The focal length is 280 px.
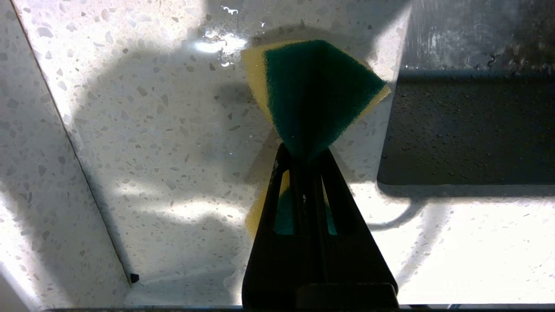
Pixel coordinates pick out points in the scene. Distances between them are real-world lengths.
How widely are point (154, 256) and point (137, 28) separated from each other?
0.136m

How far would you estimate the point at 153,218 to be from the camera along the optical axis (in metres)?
0.167

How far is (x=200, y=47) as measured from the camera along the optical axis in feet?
0.390

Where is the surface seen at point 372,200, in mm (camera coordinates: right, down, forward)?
(55, 21, 158)

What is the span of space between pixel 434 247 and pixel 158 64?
0.188m

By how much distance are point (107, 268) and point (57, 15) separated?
13.7 centimetres

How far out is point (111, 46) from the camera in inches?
4.69

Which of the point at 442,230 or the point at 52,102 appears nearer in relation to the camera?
the point at 52,102

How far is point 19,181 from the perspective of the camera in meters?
0.113

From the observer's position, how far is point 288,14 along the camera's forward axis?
11.3 centimetres

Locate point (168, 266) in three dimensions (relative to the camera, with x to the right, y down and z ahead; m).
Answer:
(-0.071, 0.070, 0.189)

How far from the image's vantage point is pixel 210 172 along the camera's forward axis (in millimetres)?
150

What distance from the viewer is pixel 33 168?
119mm

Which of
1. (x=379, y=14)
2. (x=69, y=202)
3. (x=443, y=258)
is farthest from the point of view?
(x=443, y=258)

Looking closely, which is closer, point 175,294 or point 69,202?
point 69,202

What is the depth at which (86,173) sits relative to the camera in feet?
0.495

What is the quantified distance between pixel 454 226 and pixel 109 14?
0.207 meters

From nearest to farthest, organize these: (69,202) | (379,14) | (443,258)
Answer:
(379,14), (69,202), (443,258)

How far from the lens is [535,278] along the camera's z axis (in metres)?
0.190

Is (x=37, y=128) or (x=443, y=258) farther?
(x=443, y=258)

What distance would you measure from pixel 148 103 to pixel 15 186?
6.1 cm

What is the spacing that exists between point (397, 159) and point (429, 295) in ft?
0.347

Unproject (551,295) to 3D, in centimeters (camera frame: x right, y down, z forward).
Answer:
(19.8, 9.4, 19.9)
